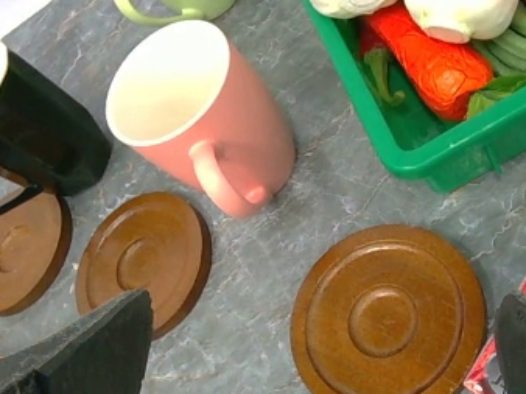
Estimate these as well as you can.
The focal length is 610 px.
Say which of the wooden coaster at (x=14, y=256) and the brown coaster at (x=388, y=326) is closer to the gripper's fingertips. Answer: brown coaster
